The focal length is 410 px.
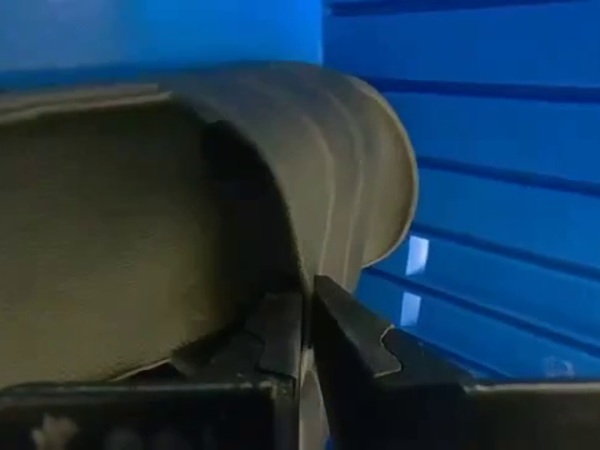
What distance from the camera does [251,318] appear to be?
79 mm

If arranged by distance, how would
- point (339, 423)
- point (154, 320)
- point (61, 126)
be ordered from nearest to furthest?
point (339, 423)
point (61, 126)
point (154, 320)

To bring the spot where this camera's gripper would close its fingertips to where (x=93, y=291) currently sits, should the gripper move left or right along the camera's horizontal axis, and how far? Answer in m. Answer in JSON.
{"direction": "left", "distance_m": 0.063}

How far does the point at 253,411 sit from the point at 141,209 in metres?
0.09

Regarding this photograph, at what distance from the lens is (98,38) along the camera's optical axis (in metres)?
0.11

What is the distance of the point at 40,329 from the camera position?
0.11m

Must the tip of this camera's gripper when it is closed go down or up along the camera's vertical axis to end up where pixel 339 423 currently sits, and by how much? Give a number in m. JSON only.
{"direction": "down", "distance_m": 0.020}

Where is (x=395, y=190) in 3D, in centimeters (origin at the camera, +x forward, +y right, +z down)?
(15.5, 3.5, -1.3)

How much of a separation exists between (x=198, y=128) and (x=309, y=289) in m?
0.06

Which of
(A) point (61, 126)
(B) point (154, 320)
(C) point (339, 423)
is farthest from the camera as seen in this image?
(B) point (154, 320)

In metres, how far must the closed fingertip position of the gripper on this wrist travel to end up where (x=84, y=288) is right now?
0.07

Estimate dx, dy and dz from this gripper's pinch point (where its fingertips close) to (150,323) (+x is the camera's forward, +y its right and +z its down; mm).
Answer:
(12, -50, 12)

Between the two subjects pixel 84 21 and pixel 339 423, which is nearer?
pixel 339 423

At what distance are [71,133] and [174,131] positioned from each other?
0.03m

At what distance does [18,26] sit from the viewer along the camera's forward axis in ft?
0.31

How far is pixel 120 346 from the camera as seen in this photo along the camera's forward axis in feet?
0.39

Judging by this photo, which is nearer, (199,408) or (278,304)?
(199,408)

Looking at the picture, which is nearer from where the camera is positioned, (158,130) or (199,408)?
(199,408)

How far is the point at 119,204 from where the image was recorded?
11.3 cm

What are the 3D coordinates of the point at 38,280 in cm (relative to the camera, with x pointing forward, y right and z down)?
(10.4, -7.0, 1.5)

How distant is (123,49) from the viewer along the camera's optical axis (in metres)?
0.12

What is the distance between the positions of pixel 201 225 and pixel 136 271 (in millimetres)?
24

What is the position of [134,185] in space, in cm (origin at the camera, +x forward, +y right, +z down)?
(11.5, -4.8, -1.1)

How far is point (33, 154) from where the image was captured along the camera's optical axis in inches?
3.89

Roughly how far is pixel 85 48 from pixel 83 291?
0.07 meters

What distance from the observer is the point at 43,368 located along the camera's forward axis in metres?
0.11

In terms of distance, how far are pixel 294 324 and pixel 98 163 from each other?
0.235 ft
